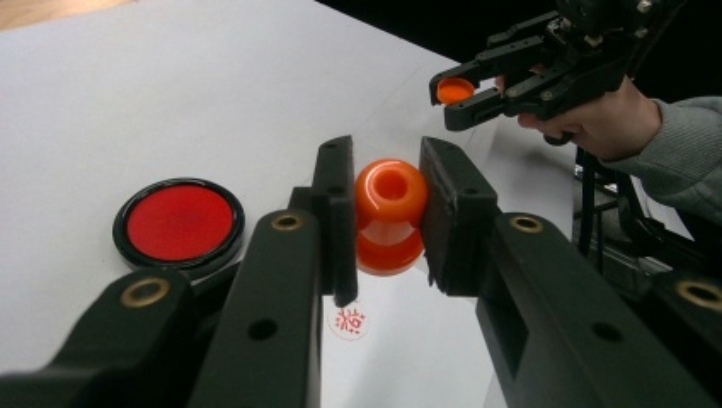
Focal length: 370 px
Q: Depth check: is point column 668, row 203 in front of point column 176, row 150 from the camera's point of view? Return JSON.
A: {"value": false}
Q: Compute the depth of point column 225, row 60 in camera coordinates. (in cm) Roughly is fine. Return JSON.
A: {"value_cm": 36}
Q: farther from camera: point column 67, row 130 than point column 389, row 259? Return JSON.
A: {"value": true}
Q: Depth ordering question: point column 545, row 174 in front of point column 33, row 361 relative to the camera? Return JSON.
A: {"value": false}
